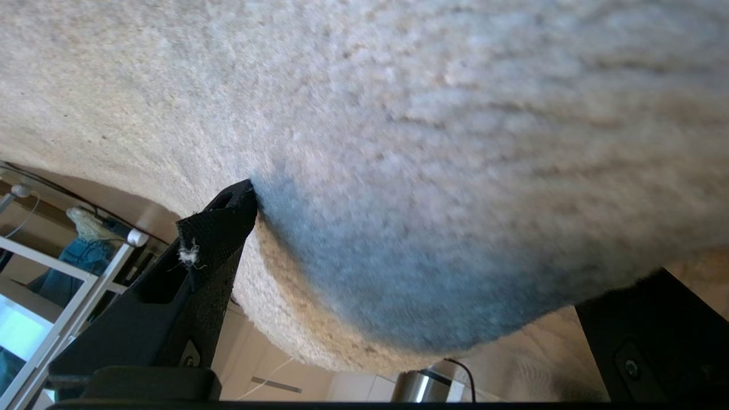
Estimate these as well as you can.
Estimate depth: the spot at pixel x=17, y=102.
Answer:
28.5 cm
